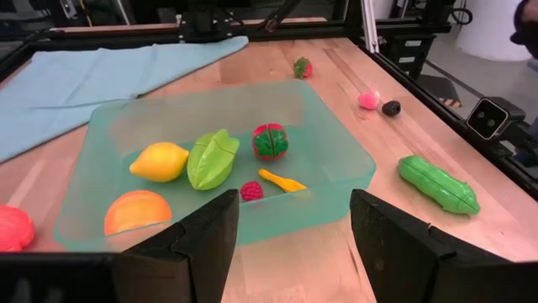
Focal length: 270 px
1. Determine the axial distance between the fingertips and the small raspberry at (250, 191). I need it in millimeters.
146 mm
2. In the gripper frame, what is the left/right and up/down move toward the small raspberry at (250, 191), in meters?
left by 0.031 m, down by 0.072 m
